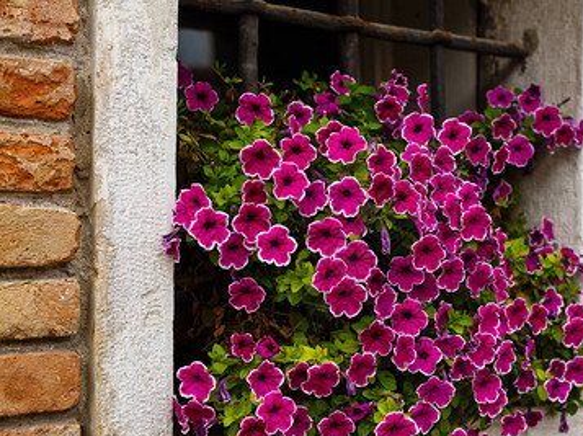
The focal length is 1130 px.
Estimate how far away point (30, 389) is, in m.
1.251
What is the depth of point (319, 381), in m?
1.305
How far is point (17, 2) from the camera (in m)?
1.249
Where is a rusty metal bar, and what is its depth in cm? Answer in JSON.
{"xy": [249, 49], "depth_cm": 148.4}
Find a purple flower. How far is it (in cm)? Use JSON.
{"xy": [190, 204], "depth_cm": 130.7}
